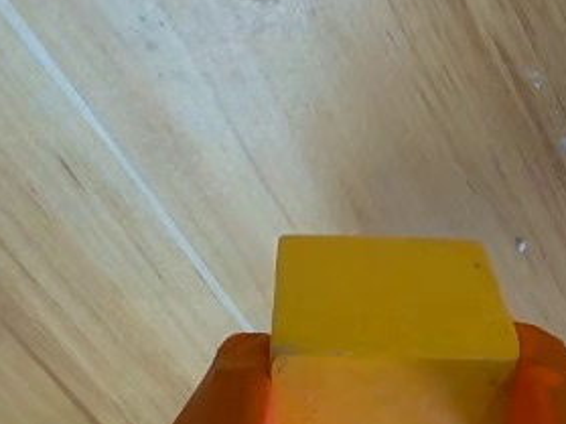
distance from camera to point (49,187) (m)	0.22
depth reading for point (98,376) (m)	0.24
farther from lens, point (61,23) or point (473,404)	point (61,23)
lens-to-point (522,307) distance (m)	0.22
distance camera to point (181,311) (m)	0.23
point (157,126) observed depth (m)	0.21
